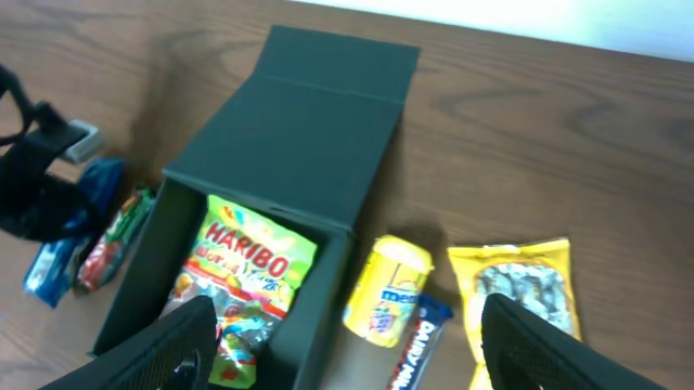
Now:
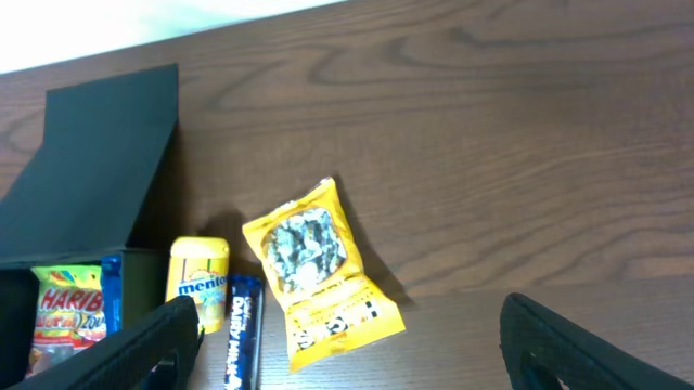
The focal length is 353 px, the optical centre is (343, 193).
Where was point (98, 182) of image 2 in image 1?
[316, 141]
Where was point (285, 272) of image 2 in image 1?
hidden
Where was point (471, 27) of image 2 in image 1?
out of view
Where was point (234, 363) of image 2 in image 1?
[401, 388]
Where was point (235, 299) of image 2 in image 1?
[424, 324]
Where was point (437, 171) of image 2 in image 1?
[693, 282]
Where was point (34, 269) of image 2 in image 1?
[211, 196]
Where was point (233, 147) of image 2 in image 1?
[456, 159]
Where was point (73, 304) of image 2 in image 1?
[240, 250]
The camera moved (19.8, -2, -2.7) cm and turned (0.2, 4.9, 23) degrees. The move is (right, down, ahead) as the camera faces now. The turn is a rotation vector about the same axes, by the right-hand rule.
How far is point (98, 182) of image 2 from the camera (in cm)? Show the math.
In image 1: (316, 141)
Lens distortion: small
With the camera's turn undone = (316, 141) rotated by (-0.2, -4.9, -23) degrees = (268, 162)
Parallax in x = 268 - 98 = 170 px
Pixels from centre = 268 - 343 = -75 px
Depth = (focal length * move right - pixels from centre * move ahead) / parallax = (353 * 19.8 - (-75) * (-2.7)) / 170 = (6989.4 - 202.5) / 170 = 6786.9 / 170 = 39.9 cm
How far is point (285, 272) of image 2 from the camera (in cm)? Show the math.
In image 1: hidden, so can't triangulate
Estimated depth: about 34.8 cm
